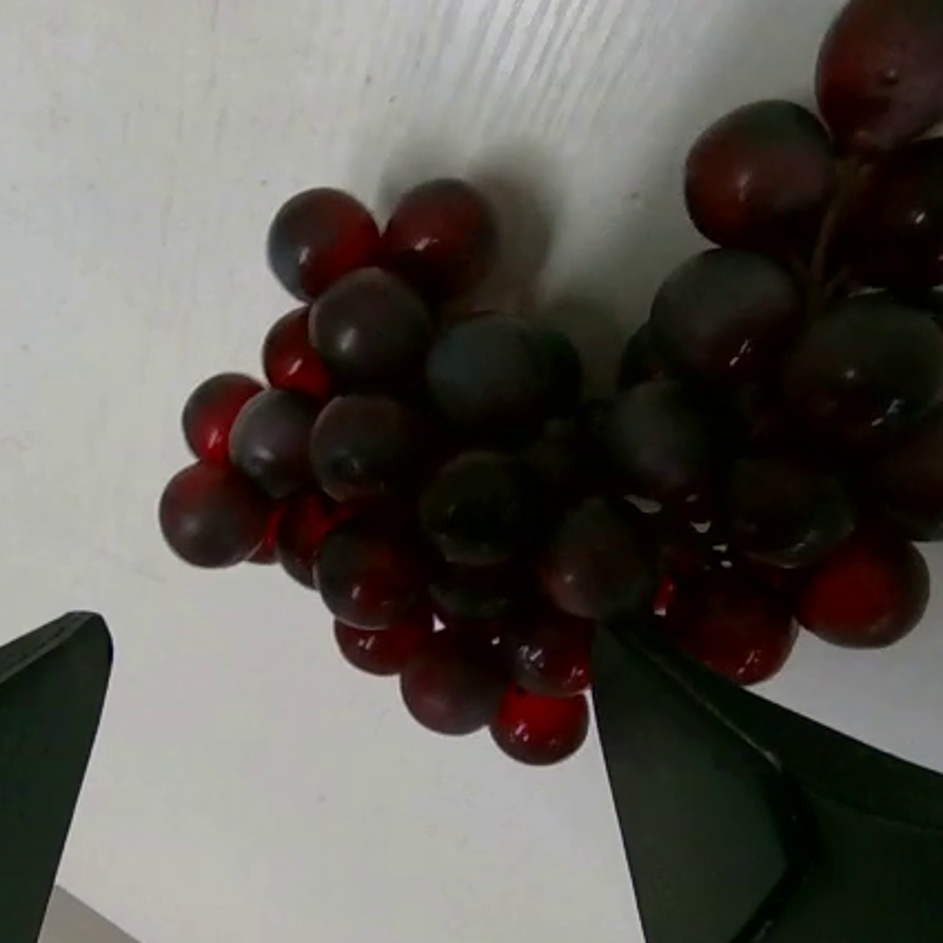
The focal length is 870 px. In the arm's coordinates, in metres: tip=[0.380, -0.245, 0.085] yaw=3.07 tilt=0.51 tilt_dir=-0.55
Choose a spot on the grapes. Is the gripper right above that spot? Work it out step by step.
Grapes: at (571, 464)
Where the gripper would land: (361, 614)
Gap right in the picture: about 0.027 m
Gap up in the picture: about 0.026 m
Picture right, in the arm's axes = (cos(yaw), sin(yaw)) = (cos(3.07), sin(3.07)) = (-0.997, 0.072)
Picture up, in the arm's axes = (-sin(yaw), cos(yaw)) = (-0.072, -0.997)
Move = gap right * picture right + gap up * picture up = 0.027 * (-0.997, 0.072) + 0.026 * (-0.072, -0.997) = (-0.029, -0.024) m
New position = tip + move = (0.380, -0.245) + (-0.029, -0.024) = (0.351, -0.269) m
Length of the move = sqrt((-0.029)^2 + (-0.024)^2) = 0.038 m
Lined up (within 0.02 m)? 0.038 >= 0.02, so no
